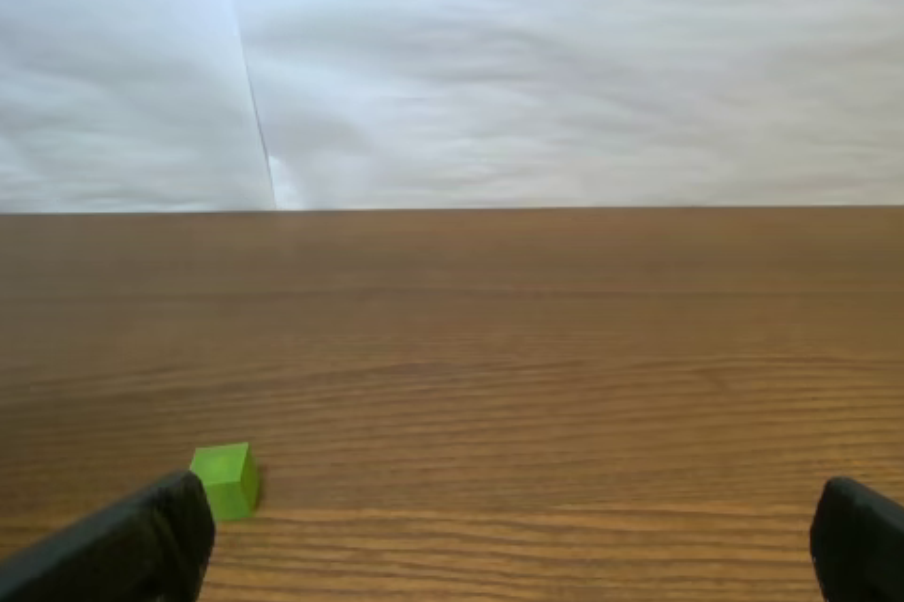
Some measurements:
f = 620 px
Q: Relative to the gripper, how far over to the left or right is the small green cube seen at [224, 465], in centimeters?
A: That's 15 centimeters left.
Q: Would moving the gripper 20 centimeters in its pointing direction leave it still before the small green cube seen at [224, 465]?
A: Nope.
